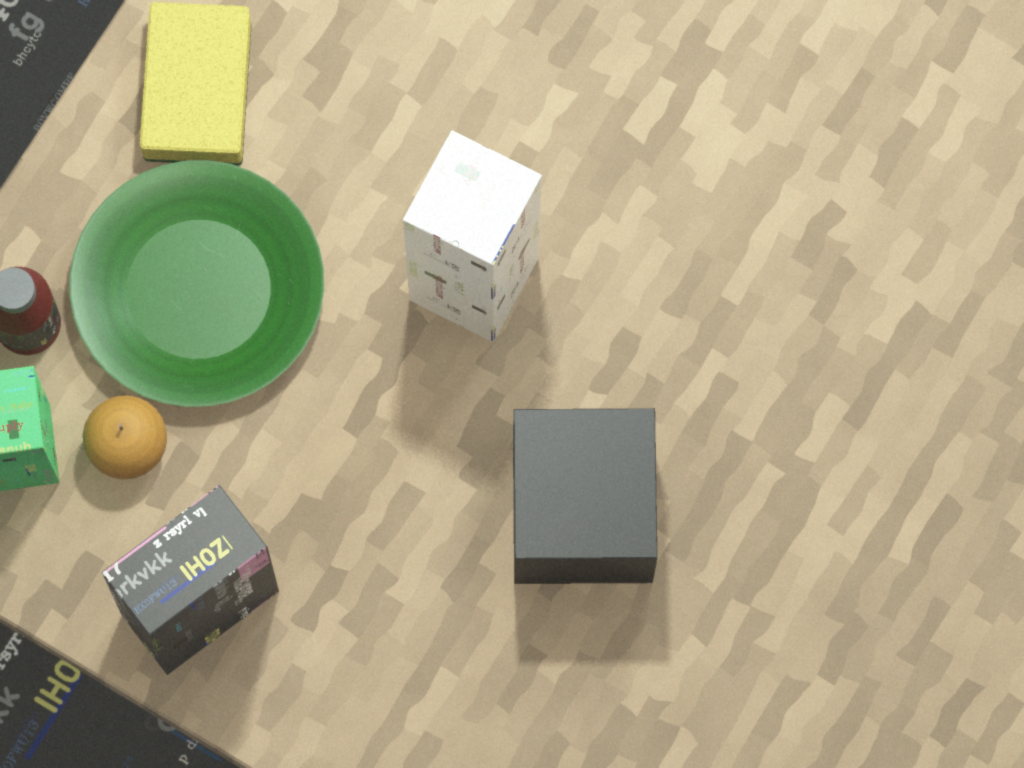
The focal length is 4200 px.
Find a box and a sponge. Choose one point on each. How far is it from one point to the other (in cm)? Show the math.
Box: at (584, 496), depth: about 293.3 cm
Sponge: at (195, 83), depth: about 306.3 cm
Difference across the image: about 41.0 cm
Depth difference = 306.3 - 293.3 = 13.0 cm
Total distance = sqrt(difference across the image^2 + depth difference^2) = sqrt(41.0^2 + 13.0^2) = 43.0 cm
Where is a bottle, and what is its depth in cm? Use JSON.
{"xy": [27, 312], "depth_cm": 297.3}
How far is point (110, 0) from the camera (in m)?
4.080
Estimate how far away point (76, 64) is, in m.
4.065
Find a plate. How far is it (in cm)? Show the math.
Pixel: (196, 283)
Edge pixels: (69, 283), (323, 283)
Apparent span = 323 - 69 = 254 px
Physical span: about 18.4 cm
Distance = focal length * physical span / apparent span = 4200 * 18.4 / 254 = 304.3 cm
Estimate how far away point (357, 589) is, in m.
3.010
